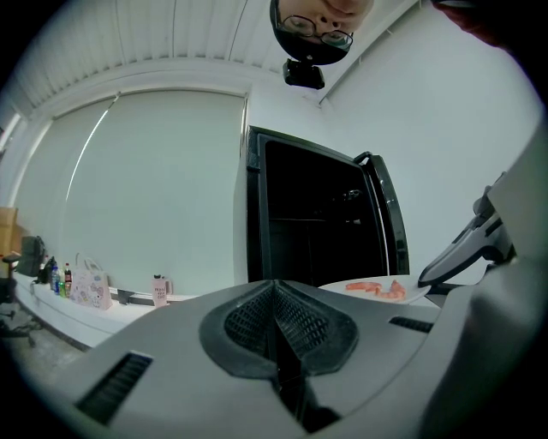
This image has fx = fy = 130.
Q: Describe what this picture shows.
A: A wide-angle view over a gripper shows an open black box-like unit, pinkish pieces on a white round surface, bottles and a bag on a ledge to the left, and a person with glasses leaning in at the top.
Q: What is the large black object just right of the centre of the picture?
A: It is a black box-like appliance or cabinet with its door standing open.
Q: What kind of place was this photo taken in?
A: It was taken indoors, in a room with white walls, a ribbed white ceiling and a large pale blind or panel on the left.
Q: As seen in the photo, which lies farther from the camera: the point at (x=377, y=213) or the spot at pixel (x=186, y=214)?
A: the spot at pixel (x=186, y=214)
